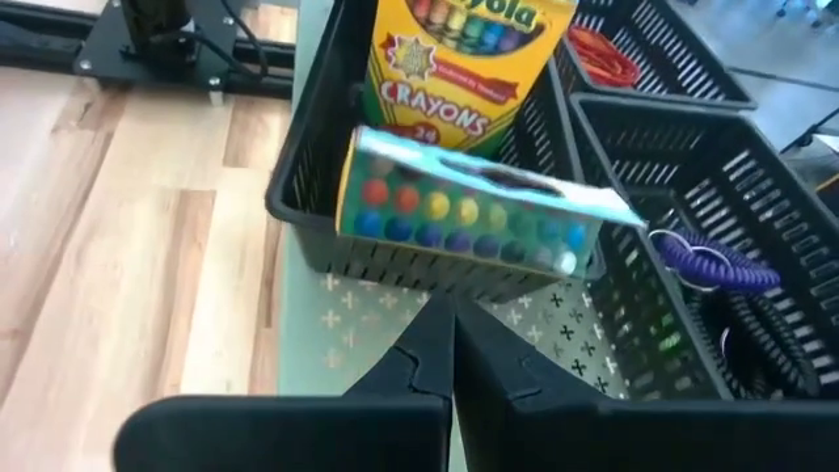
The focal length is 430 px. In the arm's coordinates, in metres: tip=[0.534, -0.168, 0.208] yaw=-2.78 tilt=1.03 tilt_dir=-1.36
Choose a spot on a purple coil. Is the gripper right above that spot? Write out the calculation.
Purple coil: at (715, 264)
Going straight down, the gripper lands at: (353, 462)
Error right in the image: about 0.137 m
Error up in the image: about 0.057 m
Image right, in the arm's axes = (cos(yaw), sin(yaw)) = (cos(-2.78), sin(-2.78)) = (-0.935, -0.354)
Image up, in the arm's axes = (-sin(yaw), cos(yaw)) = (0.354, -0.935)
Move = error right * image right + error up * image up = 0.137 * (-0.935, -0.354) + 0.057 * (0.354, -0.935) = (-0.108, -0.102) m
Goal = tip + move = (0.534, -0.168) + (-0.108, -0.102) = (0.426, -0.270) m
Length of the move = sqrt((-0.108)^2 + (-0.102)^2) = 0.149 m
Lined up (within 0.02 m)? 0.149 >= 0.02, so no
